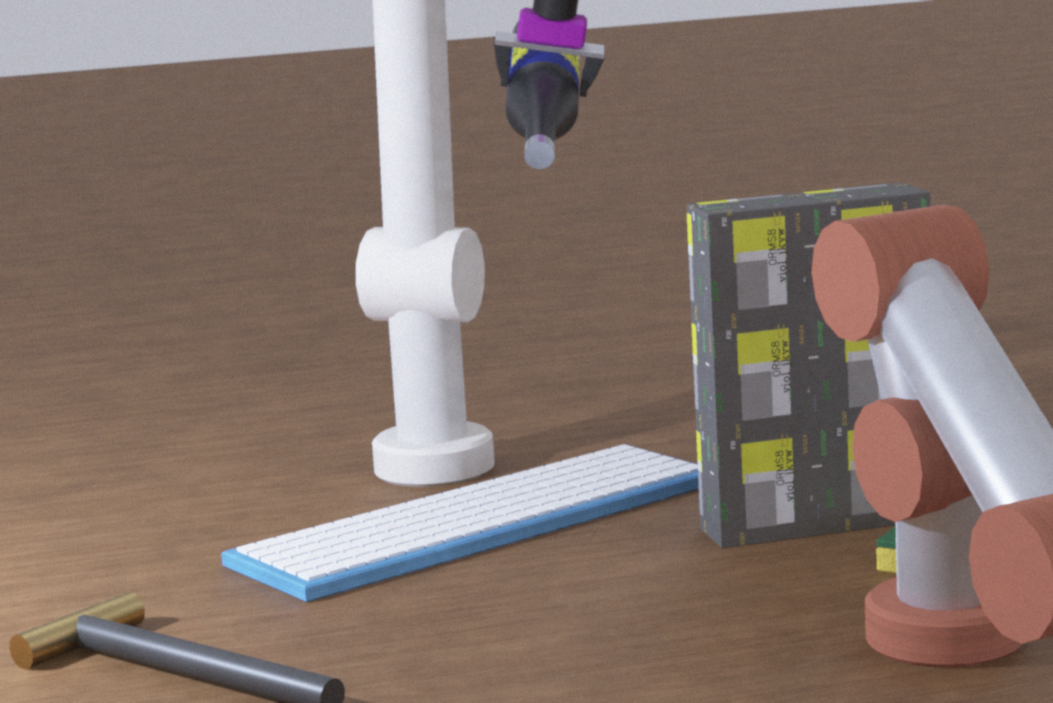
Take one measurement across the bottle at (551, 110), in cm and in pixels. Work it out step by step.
Real span: about 7.6 cm
Endpoints: (505, 105), (577, 113)
Apparent span = sqrt((577 - 505)^2 + (113 - 105)^2) = 72 px
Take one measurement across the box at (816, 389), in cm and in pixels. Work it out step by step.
Real span: about 28.3 cm
Endpoints: (808, 191), (822, 534)
Apparent span = sqrt((822 - 808)^2 + (534 - 191)^2) = 343 px
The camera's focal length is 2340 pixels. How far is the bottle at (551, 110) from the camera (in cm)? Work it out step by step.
Distance = focal length * real span / apparent span = 2340 * 7.6 / 72 = 247.0 cm
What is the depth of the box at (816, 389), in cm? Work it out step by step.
Distance = focal length * real span / apparent span = 2340 * 28.3 / 343 = 193.1 cm
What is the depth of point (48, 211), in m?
3.832
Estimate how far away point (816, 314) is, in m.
1.884
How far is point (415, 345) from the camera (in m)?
2.123
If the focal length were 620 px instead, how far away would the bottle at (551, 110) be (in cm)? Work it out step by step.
Distance = focal length * real span / apparent span = 620 * 7.6 / 72 = 65.4 cm
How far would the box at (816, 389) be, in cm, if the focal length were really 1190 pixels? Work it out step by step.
Distance = focal length * real span / apparent span = 1190 * 28.3 / 343 = 98.2 cm
